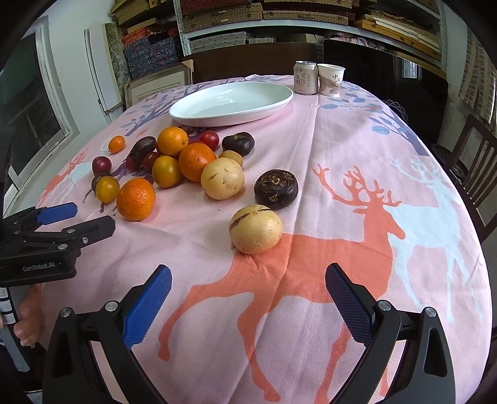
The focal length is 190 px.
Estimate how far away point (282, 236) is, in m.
0.160
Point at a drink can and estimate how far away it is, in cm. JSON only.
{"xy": [306, 75], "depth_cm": 37.0}
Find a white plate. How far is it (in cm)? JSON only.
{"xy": [244, 101], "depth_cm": 38.5}
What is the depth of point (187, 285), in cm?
13.8
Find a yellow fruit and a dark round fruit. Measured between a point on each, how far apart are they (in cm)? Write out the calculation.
Yellow fruit: pixel (166, 173), depth ≈ 20.2 cm
Dark round fruit: pixel (276, 188), depth ≈ 17.0 cm
Offset across the image ≈ 12.2 cm
Depth offset = 20.2 - 17.0 = 3.2 cm
Distance = sqrt(offset across the image^2 + depth offset^2) = sqrt(12.2^2 + 3.2^2) = 12.6 cm
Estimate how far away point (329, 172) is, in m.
0.204
